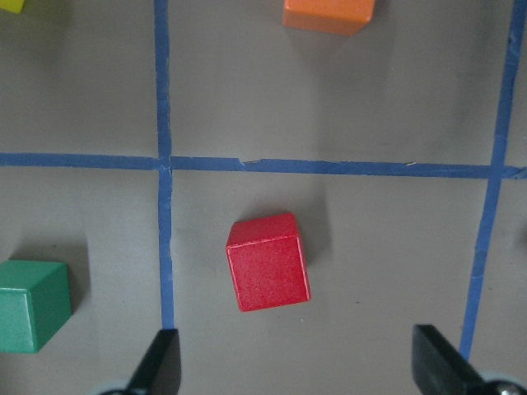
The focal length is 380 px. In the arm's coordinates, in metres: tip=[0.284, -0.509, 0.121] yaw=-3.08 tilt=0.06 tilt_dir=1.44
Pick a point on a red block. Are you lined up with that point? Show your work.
Red block: pixel (266, 258)
Where the gripper would land: (285, 263)
Offset right in the picture ≈ -0.013 m
Offset up in the picture ≈ 0.004 m
Picture right, in the arm's axes = (cos(yaw), sin(yaw)) = (cos(-3.08), sin(-3.08)) = (-0.998, -0.062)
Picture up, in the arm's axes = (-sin(yaw), cos(yaw)) = (0.062, -0.998)
Move = offset right · picture right + offset up · picture up = -0.013 · (-0.998, -0.062) + 0.004 · (0.062, -0.998) = (0.013, -0.003) m
Target = tip + move = (0.284, -0.509) + (0.013, -0.003) = (0.297, -0.512) m
Length of the move = √(0.013² + (-0.003)²) = 0.013 m
Lined up (within 0.02 m)? 0.013 < 0.02, so yes
